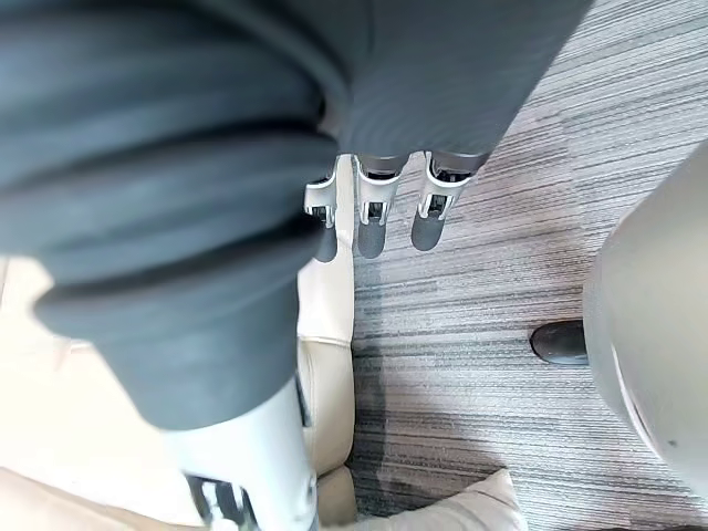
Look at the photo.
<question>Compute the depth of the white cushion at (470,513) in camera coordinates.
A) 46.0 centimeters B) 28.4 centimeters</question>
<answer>A</answer>
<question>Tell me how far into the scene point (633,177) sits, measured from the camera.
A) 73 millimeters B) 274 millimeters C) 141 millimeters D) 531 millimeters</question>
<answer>D</answer>
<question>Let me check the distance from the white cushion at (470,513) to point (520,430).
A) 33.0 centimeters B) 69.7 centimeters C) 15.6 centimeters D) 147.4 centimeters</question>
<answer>C</answer>
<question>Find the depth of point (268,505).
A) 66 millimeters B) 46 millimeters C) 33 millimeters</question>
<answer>A</answer>
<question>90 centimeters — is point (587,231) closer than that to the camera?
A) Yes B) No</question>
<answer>A</answer>
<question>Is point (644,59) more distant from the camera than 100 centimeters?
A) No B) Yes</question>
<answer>A</answer>
